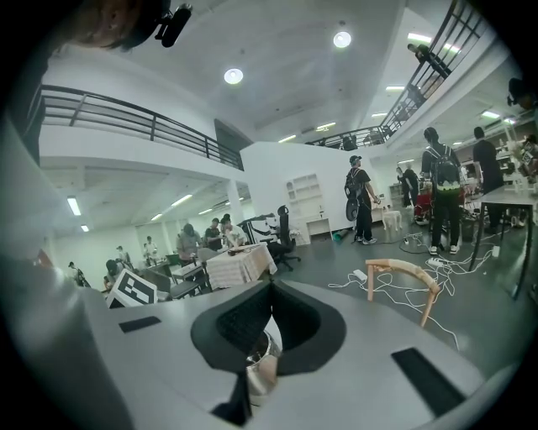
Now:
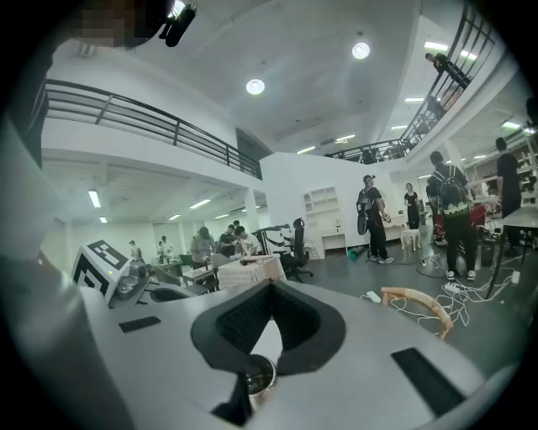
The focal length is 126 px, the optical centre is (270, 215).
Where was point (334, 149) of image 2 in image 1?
[314, 136]
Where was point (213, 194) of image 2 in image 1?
[195, 189]
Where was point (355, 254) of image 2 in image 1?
[339, 237]
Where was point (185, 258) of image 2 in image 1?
[172, 258]
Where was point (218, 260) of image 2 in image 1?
[205, 255]
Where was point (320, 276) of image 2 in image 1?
[308, 260]
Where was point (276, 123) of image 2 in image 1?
[256, 112]
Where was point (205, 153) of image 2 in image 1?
[184, 146]
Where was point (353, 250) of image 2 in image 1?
[337, 234]
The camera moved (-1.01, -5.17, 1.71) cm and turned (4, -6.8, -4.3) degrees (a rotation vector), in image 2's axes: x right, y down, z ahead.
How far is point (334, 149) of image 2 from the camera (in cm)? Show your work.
In image 1: (314, 136)
Lens distortion: too large to triangulate
Depth ≈ 881.2 cm
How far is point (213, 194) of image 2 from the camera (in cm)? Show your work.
In image 1: (195, 189)
Lens distortion: too large to triangulate
Depth ≈ 480.6 cm
